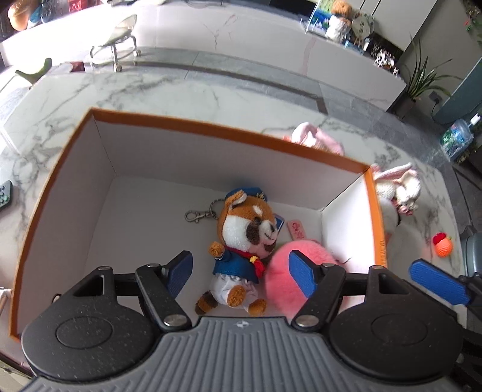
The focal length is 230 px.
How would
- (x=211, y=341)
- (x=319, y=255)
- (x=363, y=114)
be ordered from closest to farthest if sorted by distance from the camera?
(x=211, y=341), (x=319, y=255), (x=363, y=114)

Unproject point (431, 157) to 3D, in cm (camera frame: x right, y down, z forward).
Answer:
(155.4, -36.8, 133.1)

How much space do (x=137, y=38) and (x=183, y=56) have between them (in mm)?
369

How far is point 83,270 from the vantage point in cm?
20.2

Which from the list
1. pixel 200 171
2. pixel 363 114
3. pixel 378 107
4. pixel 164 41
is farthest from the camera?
pixel 378 107

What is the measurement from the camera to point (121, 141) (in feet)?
0.675

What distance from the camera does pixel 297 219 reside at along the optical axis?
295mm

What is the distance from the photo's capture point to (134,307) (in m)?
0.196

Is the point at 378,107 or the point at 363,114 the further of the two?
the point at 378,107

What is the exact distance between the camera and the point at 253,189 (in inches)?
9.69

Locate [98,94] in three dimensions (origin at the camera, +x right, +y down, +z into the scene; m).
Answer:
(-0.276, -0.205, 0.328)

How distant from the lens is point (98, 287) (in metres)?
0.079

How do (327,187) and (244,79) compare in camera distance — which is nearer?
(327,187)

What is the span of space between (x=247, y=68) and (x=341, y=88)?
2.211 ft

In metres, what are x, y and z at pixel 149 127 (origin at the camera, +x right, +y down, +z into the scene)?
(-0.086, -0.069, 0.189)

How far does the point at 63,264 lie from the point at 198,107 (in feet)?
1.025

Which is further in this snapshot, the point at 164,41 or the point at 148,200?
the point at 164,41

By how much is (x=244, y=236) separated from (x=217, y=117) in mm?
229

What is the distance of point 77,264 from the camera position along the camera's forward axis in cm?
18.7

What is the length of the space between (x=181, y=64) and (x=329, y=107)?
2.900 ft

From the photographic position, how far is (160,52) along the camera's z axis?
1102 mm

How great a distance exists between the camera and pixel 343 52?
1058 millimetres

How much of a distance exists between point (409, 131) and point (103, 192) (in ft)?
6.478
